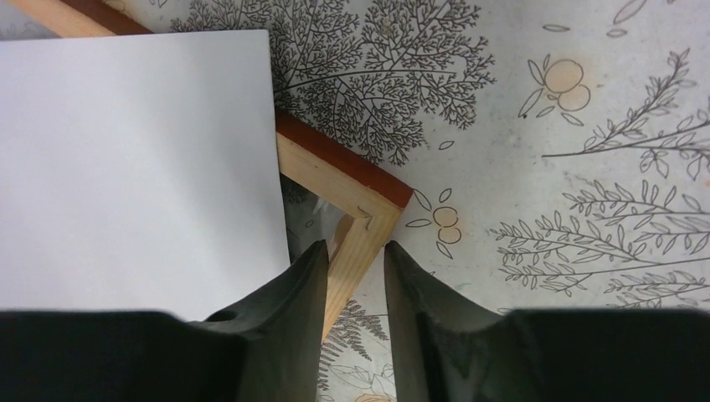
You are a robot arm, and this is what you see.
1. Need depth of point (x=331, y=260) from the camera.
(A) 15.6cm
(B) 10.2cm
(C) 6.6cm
A
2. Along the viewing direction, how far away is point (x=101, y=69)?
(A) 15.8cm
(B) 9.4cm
A
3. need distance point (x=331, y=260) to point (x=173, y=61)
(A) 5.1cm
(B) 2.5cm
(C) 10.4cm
C
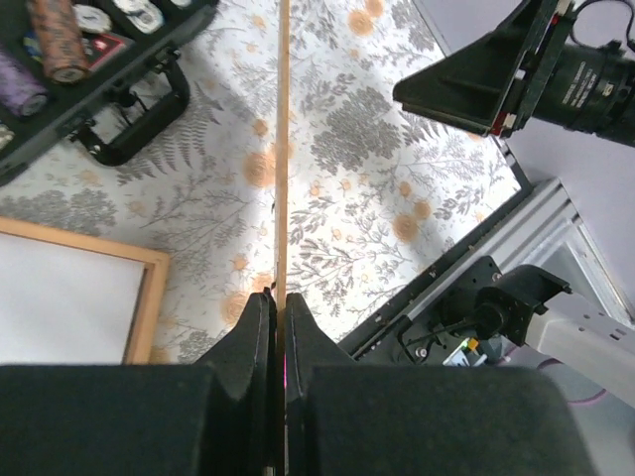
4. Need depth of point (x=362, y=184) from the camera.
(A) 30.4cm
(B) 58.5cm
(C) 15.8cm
B
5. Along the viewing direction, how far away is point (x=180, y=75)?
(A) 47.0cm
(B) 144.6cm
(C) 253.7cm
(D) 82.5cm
A
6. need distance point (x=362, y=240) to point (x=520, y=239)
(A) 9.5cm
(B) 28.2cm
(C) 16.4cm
B
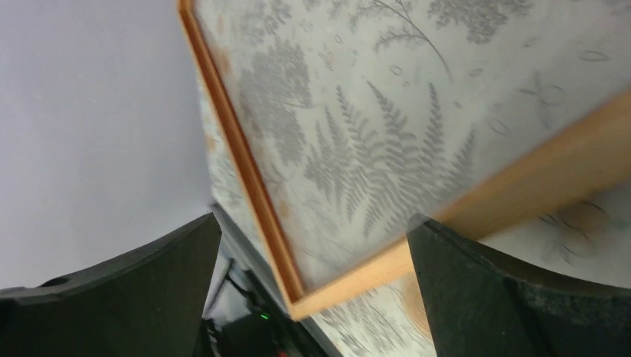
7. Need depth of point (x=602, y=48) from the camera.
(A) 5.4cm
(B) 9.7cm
B
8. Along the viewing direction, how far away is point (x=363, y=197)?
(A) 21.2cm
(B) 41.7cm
A
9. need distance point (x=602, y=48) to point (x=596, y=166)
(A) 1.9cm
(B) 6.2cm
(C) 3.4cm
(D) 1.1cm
C
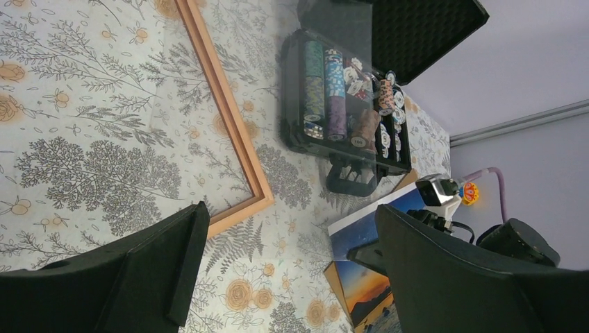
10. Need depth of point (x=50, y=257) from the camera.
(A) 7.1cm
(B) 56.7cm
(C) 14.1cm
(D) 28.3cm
D
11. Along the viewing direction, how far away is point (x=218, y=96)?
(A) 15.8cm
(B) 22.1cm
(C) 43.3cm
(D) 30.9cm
C
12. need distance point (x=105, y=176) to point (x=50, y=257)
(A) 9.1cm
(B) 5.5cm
A
